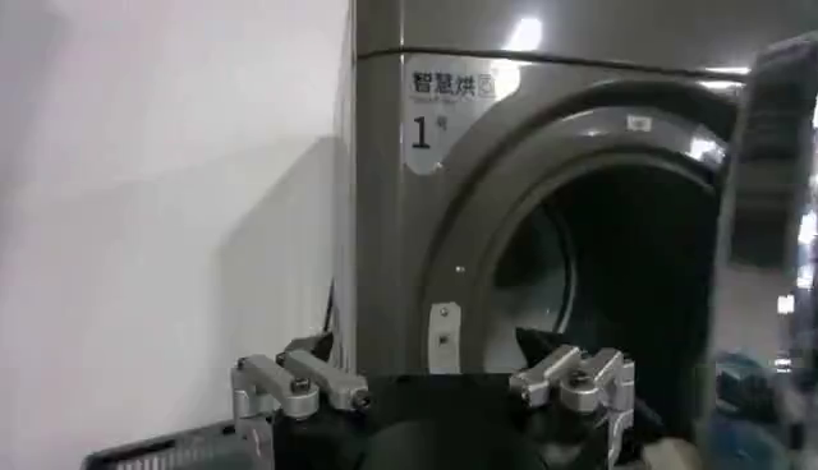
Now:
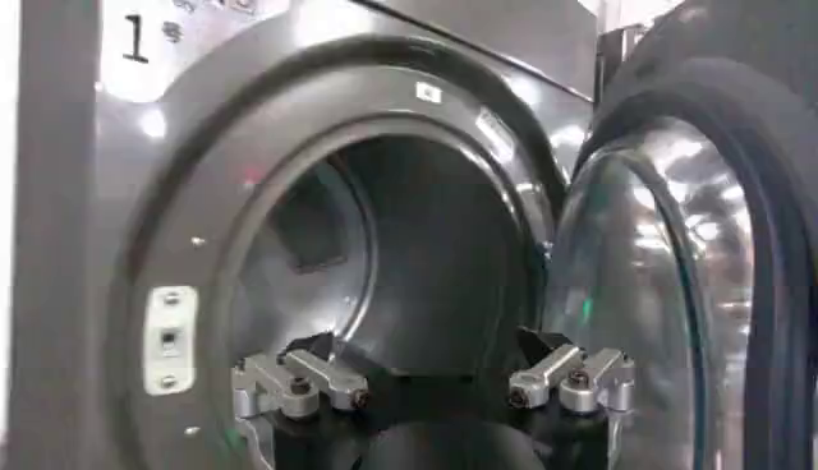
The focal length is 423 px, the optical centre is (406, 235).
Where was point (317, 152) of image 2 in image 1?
[540, 194]
